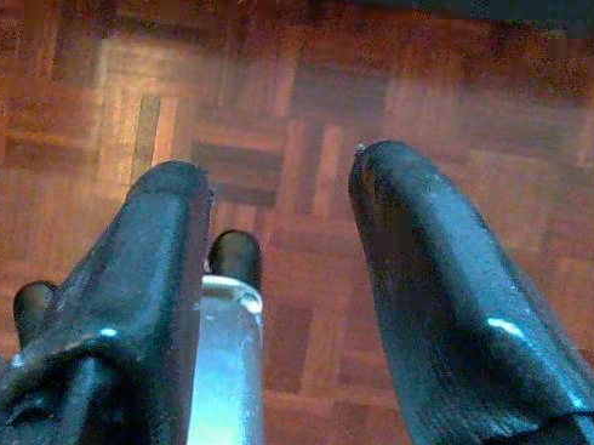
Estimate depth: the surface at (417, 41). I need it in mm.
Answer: Relative to the camera, the surface at (417, 41) sits at a depth of 672 mm.
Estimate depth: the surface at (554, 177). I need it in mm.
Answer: Relative to the camera, the surface at (554, 177) sits at a depth of 705 mm.
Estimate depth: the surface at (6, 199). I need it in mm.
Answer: Relative to the camera, the surface at (6, 199) sits at a depth of 645 mm.
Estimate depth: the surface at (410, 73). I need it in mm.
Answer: Relative to the camera, the surface at (410, 73) sits at a depth of 676 mm.
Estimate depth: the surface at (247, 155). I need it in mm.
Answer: Relative to the camera, the surface at (247, 155) sits at a depth of 667 mm.
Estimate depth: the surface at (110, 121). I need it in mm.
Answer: Relative to the camera, the surface at (110, 121) sits at a depth of 650 mm.
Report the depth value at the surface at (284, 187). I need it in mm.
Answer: The range from the camera to the surface at (284, 187) is 673 mm.
